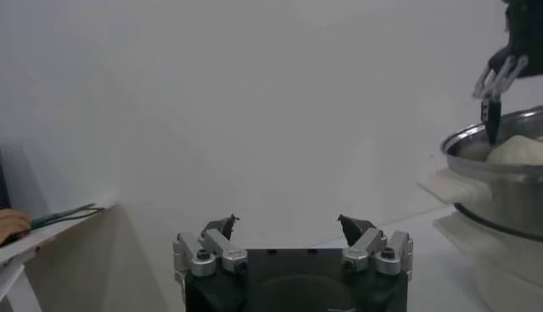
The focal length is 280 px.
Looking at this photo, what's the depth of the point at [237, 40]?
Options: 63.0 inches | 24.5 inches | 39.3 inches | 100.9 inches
24.5 inches

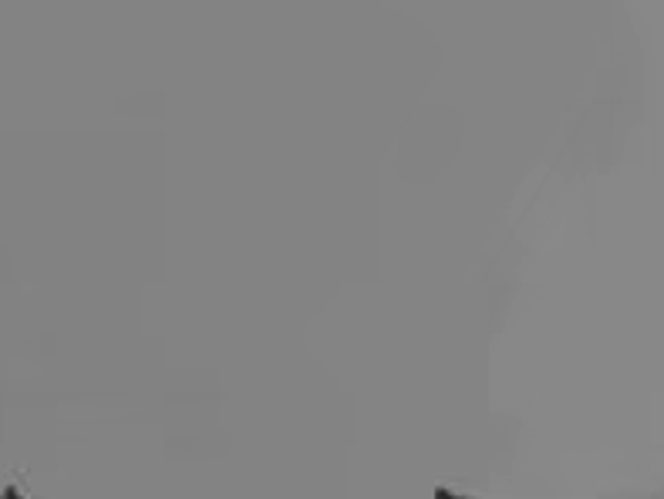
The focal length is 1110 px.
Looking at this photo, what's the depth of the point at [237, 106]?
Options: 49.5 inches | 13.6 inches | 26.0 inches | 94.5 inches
26.0 inches

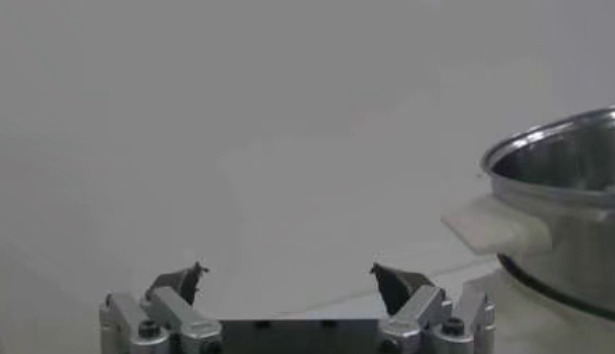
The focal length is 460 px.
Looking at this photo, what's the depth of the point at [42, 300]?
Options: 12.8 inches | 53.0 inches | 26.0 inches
26.0 inches

